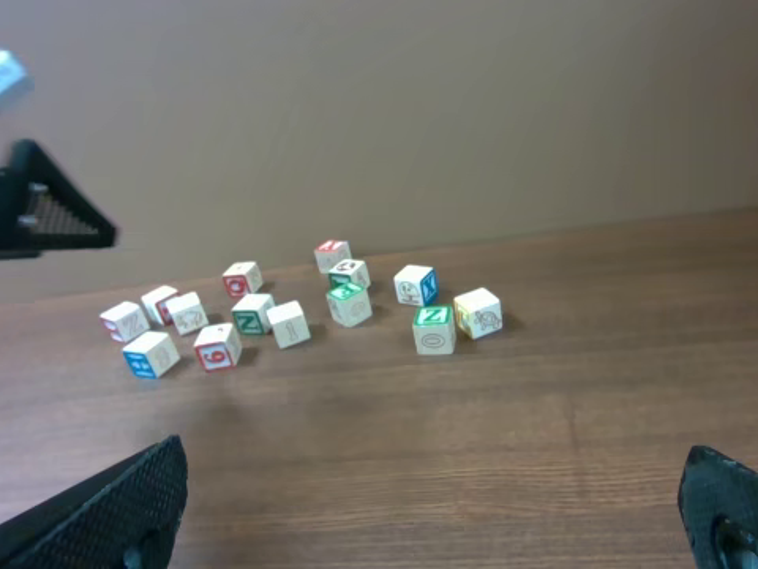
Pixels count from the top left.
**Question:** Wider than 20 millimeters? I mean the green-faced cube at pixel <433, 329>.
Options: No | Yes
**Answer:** Yes

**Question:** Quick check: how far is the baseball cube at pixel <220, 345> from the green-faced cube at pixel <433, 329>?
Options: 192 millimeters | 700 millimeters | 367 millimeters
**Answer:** 192 millimeters

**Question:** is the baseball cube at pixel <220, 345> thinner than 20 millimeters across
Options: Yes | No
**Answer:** No

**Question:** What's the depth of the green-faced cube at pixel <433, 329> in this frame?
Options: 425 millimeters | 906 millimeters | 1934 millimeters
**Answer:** 425 millimeters

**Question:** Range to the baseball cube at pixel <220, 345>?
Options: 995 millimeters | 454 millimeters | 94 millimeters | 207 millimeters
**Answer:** 454 millimeters

